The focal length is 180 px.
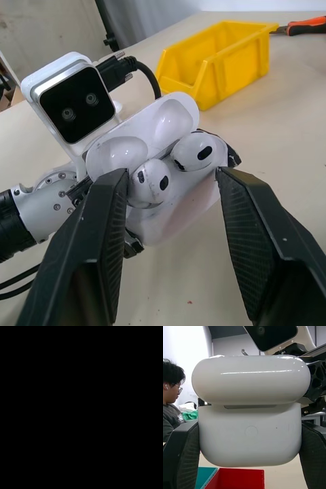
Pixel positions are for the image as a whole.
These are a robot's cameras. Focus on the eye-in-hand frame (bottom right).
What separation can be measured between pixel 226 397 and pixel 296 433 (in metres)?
0.04

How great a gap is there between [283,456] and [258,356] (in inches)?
1.85

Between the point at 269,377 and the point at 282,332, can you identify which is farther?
the point at 282,332

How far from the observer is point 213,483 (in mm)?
276

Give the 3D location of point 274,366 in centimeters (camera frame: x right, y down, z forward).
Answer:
(1.2, -1.7, 7.6)

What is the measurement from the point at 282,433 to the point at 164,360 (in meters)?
1.03

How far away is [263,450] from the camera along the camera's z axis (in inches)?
3.31

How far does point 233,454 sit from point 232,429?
1.2 cm

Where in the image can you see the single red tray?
(236, 485)

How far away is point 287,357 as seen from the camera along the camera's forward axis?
80 mm

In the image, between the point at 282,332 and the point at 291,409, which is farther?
the point at 282,332

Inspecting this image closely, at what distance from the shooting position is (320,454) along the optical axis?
0.07 metres

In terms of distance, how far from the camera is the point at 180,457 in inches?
2.47

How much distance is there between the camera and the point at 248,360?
0.256 ft

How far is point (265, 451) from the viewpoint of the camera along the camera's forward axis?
8.4cm

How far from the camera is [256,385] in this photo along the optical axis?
0.247 ft

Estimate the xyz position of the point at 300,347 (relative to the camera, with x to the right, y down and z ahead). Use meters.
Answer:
(0.052, -0.056, 0.175)
